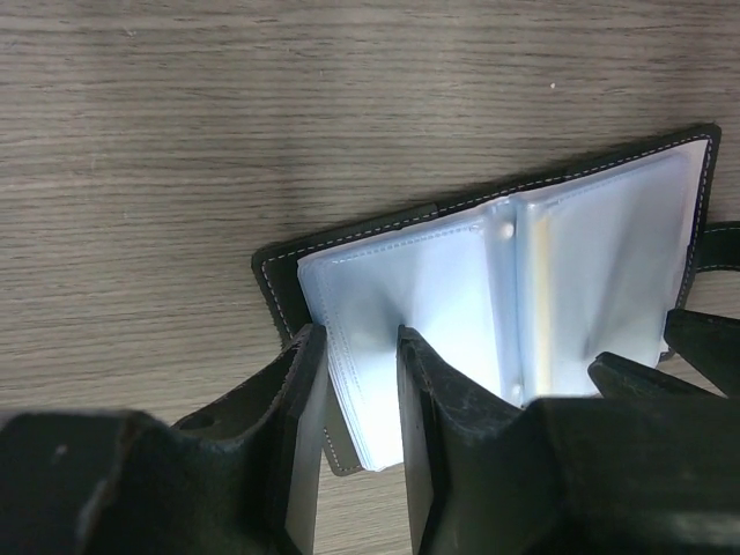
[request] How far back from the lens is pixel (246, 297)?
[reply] 14.2 cm.
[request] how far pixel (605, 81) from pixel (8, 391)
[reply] 20.5 cm.
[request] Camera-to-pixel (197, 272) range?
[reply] 13.4 cm.
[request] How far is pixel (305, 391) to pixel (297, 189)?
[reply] 6.2 cm.
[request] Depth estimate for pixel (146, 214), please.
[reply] 12.3 cm.
